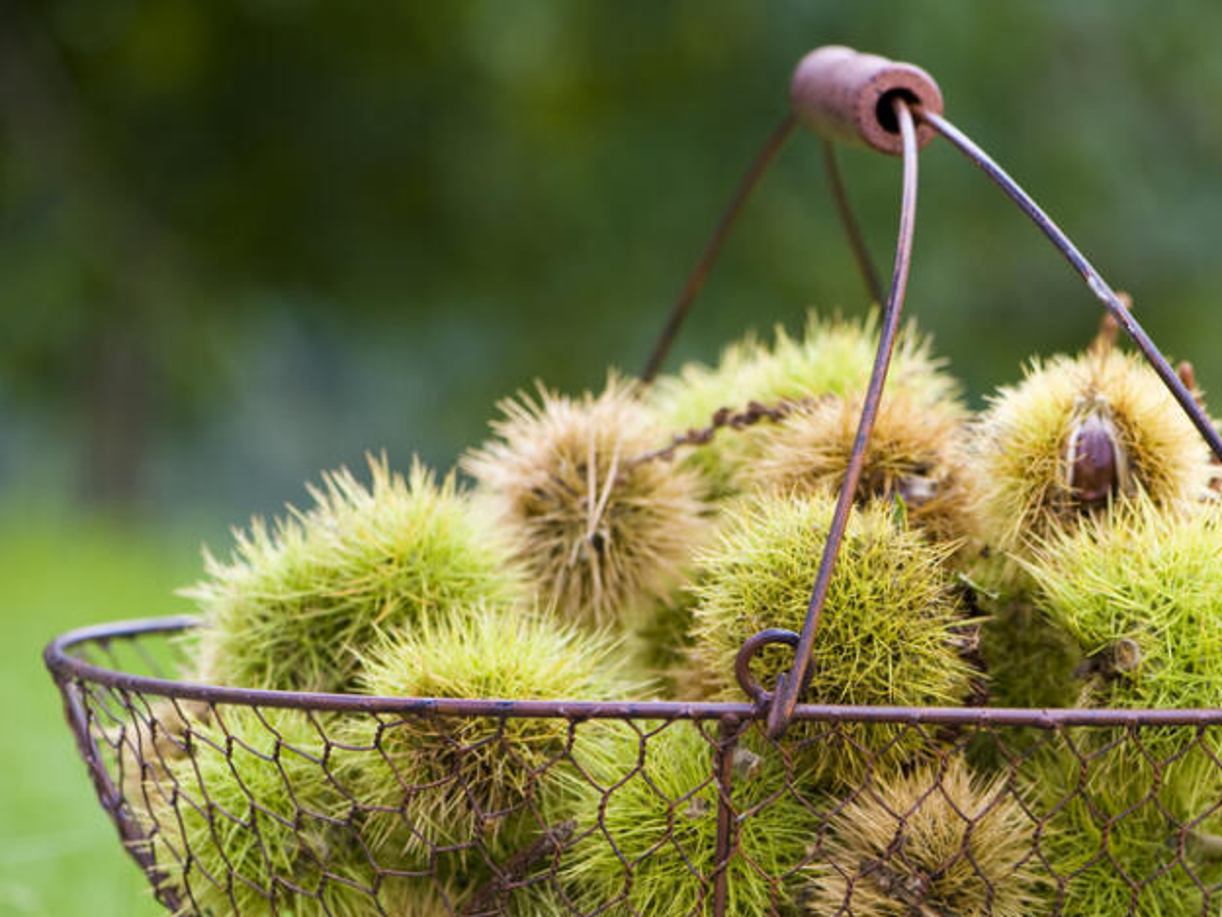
point-to-point distance the spiky green husk at 345,579–the basket rim at 749,710 (centimetres) = 13.5
the point at 1146,483 → the metal basket handle at 902,133 length (centimetres) = 10.3
the basket rim at 749,710 distance from viewpoint (centimetres) = 52.7
the metal basket handle at 902,133 distance from viewpoint (centimetres) = 61.0
the point at 673,626 distance to camera (centimetres) = 64.6
spatial distance the point at 1021,632 to the point at 538,440 (centimetres) = 13.6
